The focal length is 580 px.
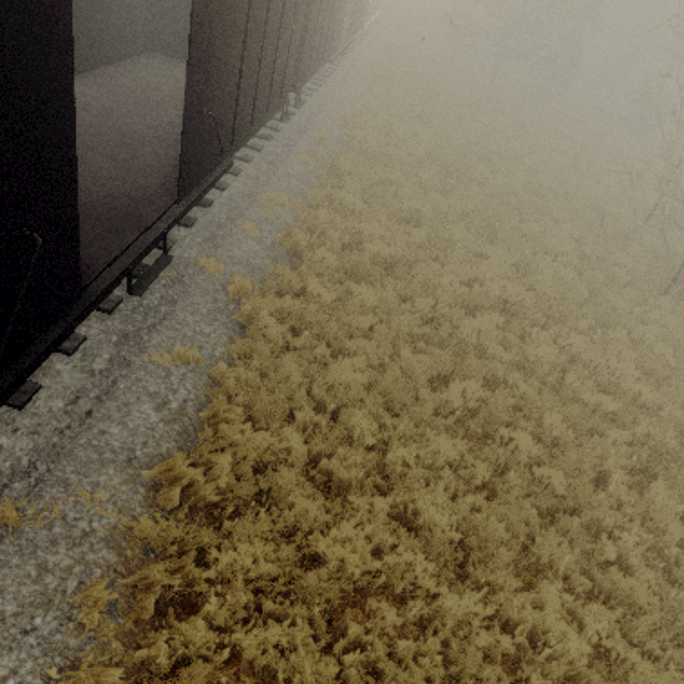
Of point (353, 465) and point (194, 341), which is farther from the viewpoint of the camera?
point (194, 341)

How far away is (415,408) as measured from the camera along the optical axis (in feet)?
26.4

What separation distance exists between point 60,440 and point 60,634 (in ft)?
6.96

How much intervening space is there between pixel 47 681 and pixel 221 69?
25.3 feet

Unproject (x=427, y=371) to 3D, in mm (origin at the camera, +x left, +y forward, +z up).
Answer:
(-1402, 9350, -522)

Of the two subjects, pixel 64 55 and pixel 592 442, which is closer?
pixel 64 55

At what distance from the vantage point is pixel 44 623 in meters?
4.51

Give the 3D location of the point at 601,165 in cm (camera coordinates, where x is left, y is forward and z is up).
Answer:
(-1182, 2688, 786)

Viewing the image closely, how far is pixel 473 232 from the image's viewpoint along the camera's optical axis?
49.6ft

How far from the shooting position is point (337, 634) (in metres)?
5.54

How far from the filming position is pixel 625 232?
1906cm

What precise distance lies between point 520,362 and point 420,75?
27100 millimetres

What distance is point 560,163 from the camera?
79.1 feet

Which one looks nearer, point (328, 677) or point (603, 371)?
point (328, 677)

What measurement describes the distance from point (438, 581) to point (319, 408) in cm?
306

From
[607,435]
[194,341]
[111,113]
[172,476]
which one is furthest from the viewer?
[111,113]

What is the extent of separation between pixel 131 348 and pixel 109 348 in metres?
0.29

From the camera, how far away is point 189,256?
9787mm

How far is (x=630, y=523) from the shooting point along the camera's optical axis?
7531 millimetres

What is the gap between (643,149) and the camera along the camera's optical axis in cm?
3424

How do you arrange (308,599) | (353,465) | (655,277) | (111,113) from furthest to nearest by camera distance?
(655,277) → (111,113) → (353,465) → (308,599)

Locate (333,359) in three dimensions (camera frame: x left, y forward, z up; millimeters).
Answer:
(124, 9499, -323)
